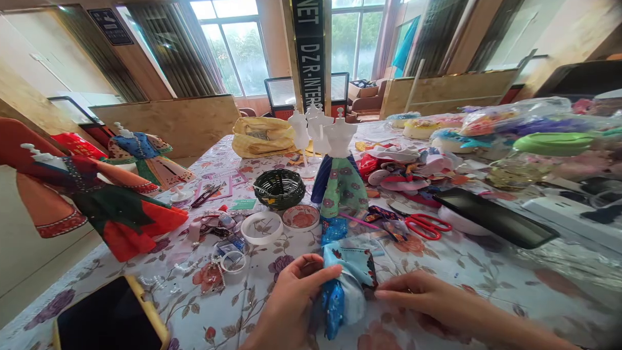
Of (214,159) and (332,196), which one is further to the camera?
(214,159)

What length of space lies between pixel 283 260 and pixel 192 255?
0.177m

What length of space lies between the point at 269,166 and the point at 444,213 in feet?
1.777

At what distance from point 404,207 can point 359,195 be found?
0.123m

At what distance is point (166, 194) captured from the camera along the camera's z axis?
0.495 m

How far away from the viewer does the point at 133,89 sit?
6.478 ft

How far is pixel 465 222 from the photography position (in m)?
0.300

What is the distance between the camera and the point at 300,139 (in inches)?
17.21

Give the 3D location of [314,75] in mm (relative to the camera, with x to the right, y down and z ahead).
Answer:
(44, -1613, 2063)

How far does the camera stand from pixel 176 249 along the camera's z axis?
30.5 cm

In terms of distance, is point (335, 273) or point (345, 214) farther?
point (345, 214)

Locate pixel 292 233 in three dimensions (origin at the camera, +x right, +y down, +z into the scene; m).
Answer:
(-0.038, 0.159, 0.324)

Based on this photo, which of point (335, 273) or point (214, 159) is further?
point (214, 159)

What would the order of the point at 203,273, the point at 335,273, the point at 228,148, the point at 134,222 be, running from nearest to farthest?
the point at 335,273, the point at 203,273, the point at 134,222, the point at 228,148

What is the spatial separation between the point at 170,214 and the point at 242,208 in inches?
5.69

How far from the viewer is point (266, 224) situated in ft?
1.160

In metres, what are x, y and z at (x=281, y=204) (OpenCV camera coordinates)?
(-0.066, 0.086, 0.350)

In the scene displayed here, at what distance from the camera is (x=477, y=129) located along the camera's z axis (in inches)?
21.03

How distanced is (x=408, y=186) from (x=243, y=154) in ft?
2.042

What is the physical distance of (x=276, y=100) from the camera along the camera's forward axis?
2728mm

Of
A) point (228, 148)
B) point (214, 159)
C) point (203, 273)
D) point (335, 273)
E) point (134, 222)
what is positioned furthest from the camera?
point (228, 148)

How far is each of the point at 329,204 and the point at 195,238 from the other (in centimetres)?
29.4

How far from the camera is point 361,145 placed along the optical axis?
2.352 ft
